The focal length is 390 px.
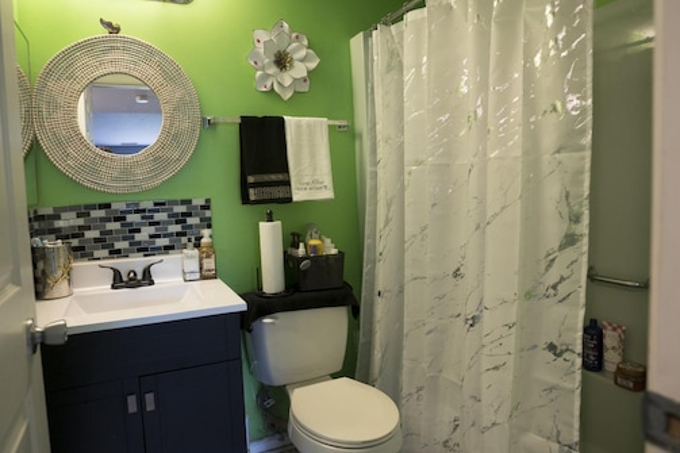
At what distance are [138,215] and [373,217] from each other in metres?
1.12

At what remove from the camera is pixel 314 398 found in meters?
1.56

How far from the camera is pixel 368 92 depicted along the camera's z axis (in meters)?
2.00

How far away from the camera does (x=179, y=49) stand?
168cm

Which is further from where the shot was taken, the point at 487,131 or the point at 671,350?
the point at 487,131

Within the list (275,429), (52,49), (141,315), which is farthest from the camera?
(275,429)

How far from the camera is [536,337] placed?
51.5 inches

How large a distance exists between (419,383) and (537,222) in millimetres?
858

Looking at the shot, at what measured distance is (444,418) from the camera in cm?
166

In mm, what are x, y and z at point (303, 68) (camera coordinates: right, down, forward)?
(-187, -791, 1918)

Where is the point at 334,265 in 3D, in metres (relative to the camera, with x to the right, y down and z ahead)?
(-0.03, 0.18, 1.85)

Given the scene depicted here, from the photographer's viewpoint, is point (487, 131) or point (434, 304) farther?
point (434, 304)

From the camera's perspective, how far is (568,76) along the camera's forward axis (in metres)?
1.17

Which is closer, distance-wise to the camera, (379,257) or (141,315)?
(141,315)

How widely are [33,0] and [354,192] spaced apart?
5.37 feet

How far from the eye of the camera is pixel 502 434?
1.38 metres

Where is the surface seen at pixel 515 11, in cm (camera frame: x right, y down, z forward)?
(56, -69, 128)

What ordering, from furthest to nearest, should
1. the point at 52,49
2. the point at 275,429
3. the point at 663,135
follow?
the point at 275,429 > the point at 52,49 > the point at 663,135

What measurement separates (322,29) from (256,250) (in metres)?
1.19

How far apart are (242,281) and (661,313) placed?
167cm

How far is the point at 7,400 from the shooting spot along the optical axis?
637 mm

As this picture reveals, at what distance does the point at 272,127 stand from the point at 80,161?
828 mm

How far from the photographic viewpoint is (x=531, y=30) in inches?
48.3
